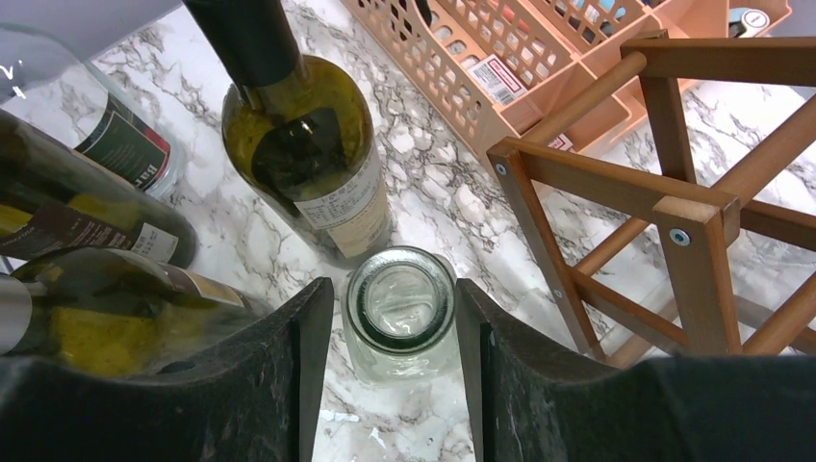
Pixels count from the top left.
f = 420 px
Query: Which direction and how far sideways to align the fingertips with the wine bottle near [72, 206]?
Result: Left: 196 mm
